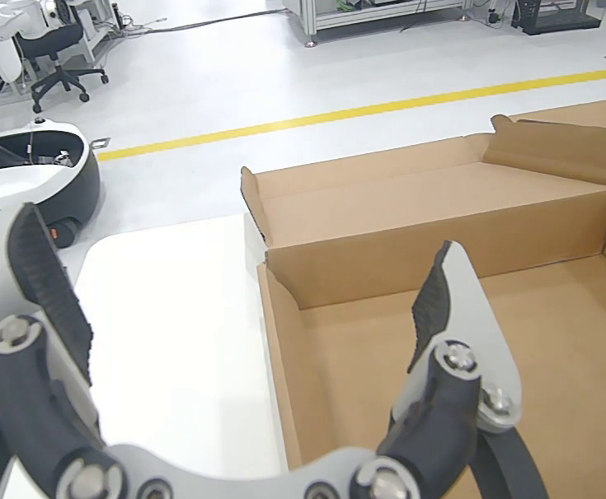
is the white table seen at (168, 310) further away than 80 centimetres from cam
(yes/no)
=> no
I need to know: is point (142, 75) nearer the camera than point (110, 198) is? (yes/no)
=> no
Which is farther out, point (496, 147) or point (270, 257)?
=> point (496, 147)
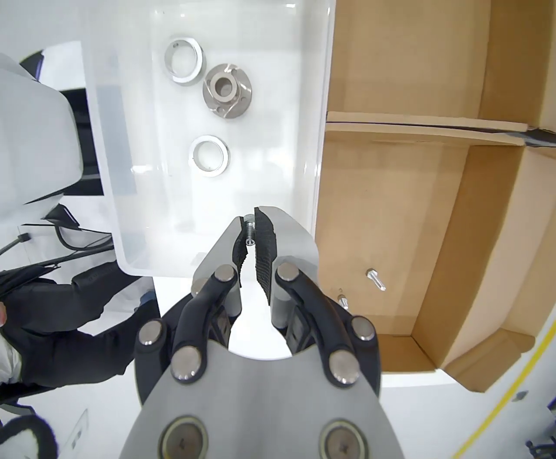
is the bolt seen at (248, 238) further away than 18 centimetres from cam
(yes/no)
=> no
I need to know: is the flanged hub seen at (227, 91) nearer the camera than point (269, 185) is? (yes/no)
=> yes
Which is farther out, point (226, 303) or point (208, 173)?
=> point (208, 173)
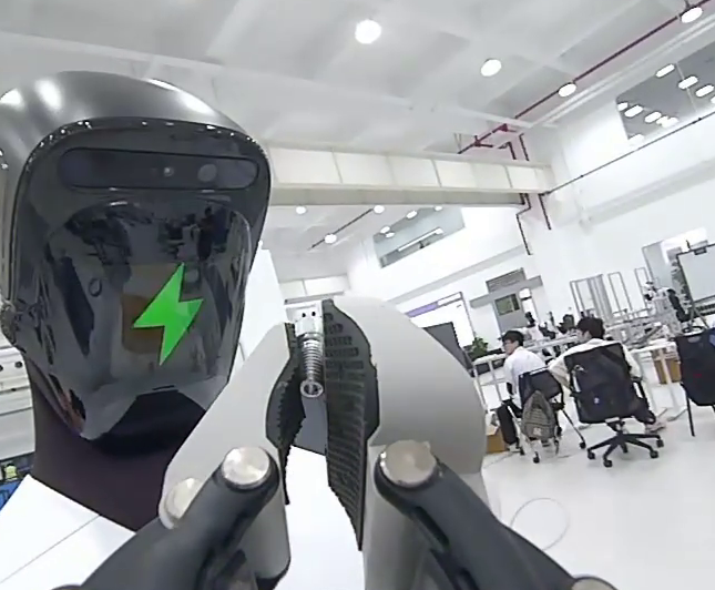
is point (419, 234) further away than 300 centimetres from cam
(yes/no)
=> yes
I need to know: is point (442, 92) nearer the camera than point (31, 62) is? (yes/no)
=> no
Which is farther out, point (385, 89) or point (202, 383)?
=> point (385, 89)
